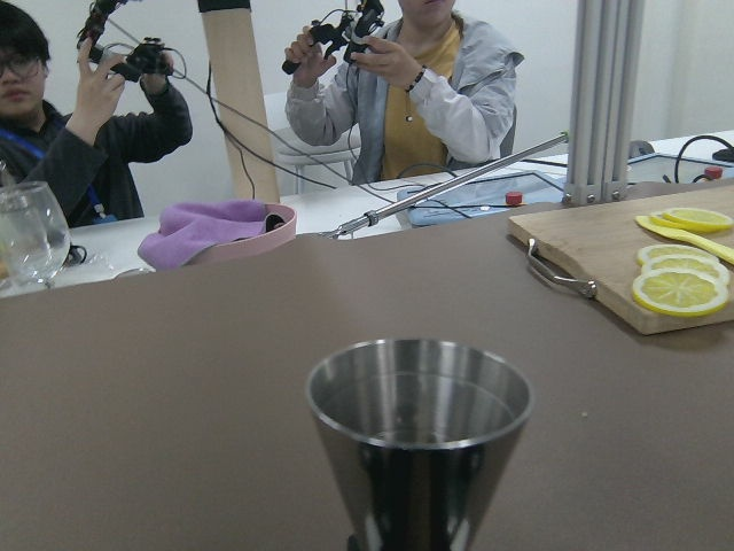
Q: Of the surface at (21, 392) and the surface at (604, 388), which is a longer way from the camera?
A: The surface at (21, 392)
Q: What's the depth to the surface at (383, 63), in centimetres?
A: Roughly 114.0 cm
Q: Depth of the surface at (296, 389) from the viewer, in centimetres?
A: Roughly 34.9 cm
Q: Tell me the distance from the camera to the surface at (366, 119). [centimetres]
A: Roughly 136.0 cm
